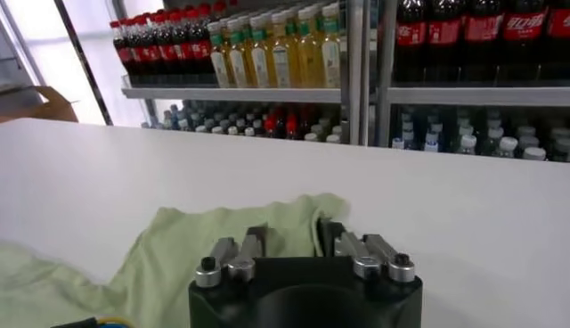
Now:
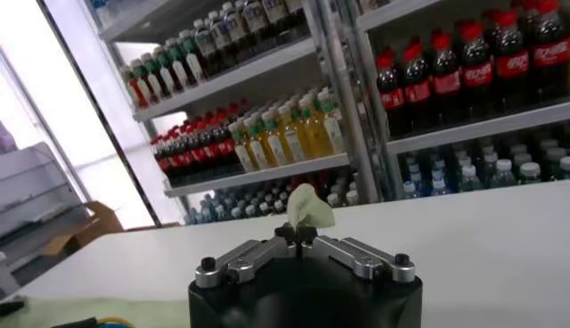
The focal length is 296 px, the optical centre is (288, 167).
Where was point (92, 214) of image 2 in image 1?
[45, 101]
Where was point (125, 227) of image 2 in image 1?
[82, 123]
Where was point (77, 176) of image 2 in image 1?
[28, 51]
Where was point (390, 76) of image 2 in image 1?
[417, 4]
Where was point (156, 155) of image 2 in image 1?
[116, 42]
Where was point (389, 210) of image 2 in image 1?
[386, 162]
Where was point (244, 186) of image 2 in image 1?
[217, 104]
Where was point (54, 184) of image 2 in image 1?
[1, 56]
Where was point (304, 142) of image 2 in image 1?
[293, 65]
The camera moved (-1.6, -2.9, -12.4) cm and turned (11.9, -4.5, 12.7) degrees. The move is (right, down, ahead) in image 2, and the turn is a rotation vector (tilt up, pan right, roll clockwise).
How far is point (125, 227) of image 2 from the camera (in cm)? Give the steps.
Same point in image 1: (82, 123)
Lens distortion: small
Corrected for the turn = (82, 123) rotated by (-11.9, 4.5, -12.7) degrees = (116, 227)
Parallax in x = 116 − 125 = -9 px, too small to triangulate
Depth by eye ≈ 279.3 cm
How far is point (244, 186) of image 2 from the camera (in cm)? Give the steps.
Same point in image 1: (217, 104)
Lens distortion: small
Corrected for the turn = (217, 104) rotated by (-11.9, 4.5, -12.7) degrees = (237, 180)
Parallax in x = 237 − 244 = -7 px, too small to triangulate
Depth by eye ≈ 139.9 cm
